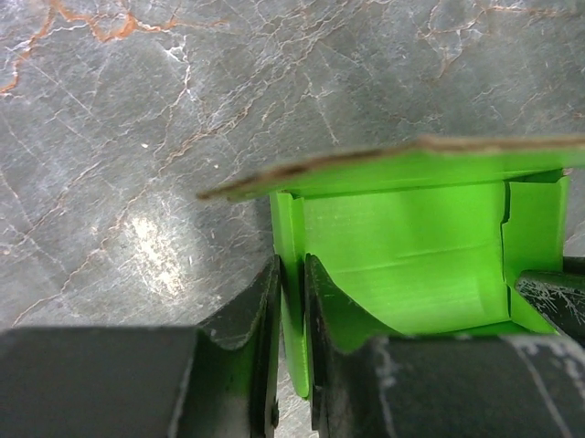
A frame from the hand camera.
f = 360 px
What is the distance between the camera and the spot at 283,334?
It's roughly 15.5 centimeters from the lens.
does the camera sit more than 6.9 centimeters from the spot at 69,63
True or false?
True.
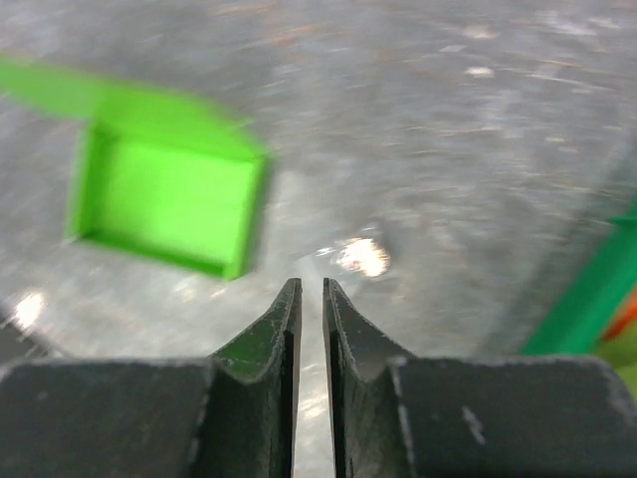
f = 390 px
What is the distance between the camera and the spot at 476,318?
It's roughly 26.2 centimeters from the lens.
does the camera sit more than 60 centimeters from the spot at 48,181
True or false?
False.
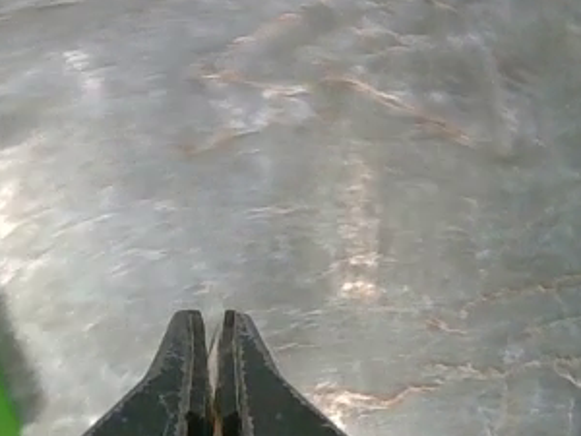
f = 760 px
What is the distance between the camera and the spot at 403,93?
It's roughly 20.3 centimeters from the lens.
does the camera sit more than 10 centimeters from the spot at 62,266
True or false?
True.
